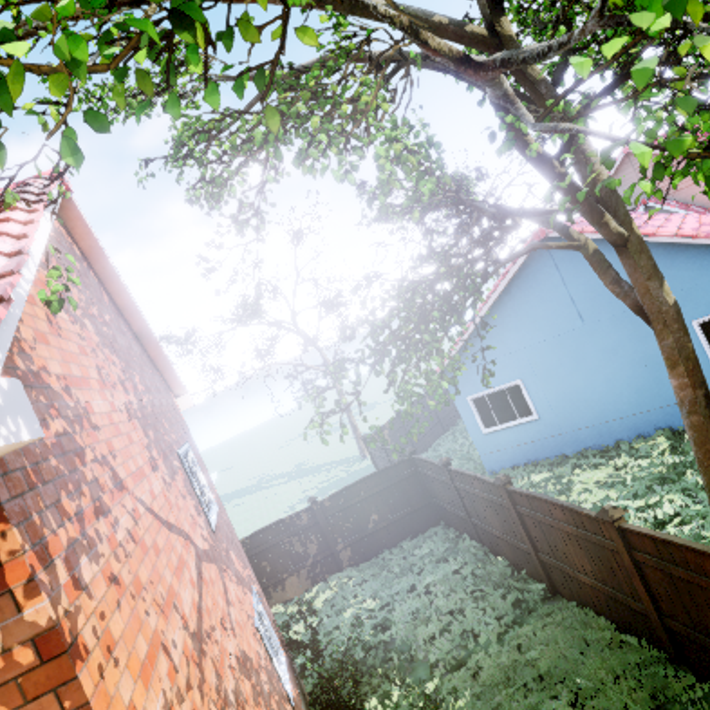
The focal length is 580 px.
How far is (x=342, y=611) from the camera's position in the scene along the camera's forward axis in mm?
15177

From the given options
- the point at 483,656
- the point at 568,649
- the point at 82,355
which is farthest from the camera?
the point at 483,656

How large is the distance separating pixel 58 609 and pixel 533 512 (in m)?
9.96

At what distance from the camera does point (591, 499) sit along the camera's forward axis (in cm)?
1531

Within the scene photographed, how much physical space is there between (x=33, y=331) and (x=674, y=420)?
17934 millimetres

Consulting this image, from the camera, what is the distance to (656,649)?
361 inches

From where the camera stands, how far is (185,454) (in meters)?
10.2

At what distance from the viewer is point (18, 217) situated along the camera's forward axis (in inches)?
178

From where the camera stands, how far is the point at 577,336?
18381 millimetres

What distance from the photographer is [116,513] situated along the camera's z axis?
4298 millimetres

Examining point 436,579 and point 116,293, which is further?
point 436,579

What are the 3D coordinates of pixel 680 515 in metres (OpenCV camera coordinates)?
(7.04, 3.51, 13.36)

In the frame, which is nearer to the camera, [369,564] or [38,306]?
[38,306]

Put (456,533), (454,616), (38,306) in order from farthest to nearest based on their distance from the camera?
(456,533) > (454,616) > (38,306)

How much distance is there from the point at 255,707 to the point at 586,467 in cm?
1387

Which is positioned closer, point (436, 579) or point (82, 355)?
point (82, 355)

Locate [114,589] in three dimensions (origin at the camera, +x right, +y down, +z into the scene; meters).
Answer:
(-1.52, 1.48, 3.55)

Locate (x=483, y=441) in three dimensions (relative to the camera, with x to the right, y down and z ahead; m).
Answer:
(4.41, 3.03, 20.74)

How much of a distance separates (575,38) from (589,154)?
1.72 meters

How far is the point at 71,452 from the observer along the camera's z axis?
388cm

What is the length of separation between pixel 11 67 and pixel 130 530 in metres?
3.57

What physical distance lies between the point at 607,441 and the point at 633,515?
5376 millimetres

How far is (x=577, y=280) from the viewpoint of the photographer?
18.0 metres
